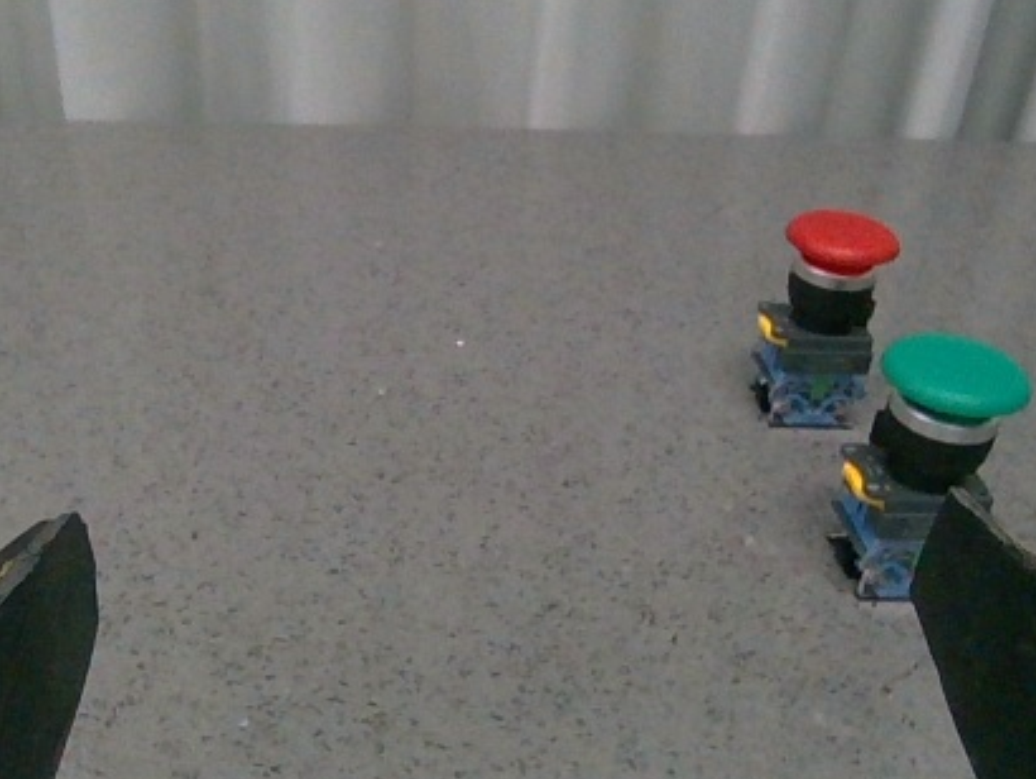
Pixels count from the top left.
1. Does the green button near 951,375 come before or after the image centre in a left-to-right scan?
after
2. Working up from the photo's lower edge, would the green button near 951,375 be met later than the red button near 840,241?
no
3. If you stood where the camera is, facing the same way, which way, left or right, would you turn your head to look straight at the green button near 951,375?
right
